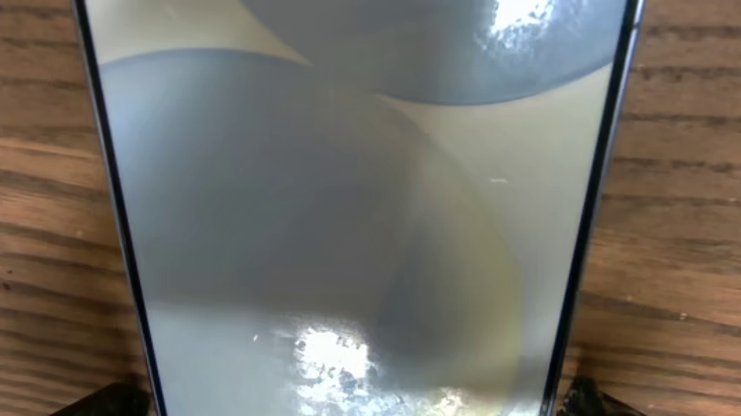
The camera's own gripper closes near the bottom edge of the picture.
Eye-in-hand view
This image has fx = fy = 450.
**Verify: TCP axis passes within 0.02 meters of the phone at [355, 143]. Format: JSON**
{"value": false}

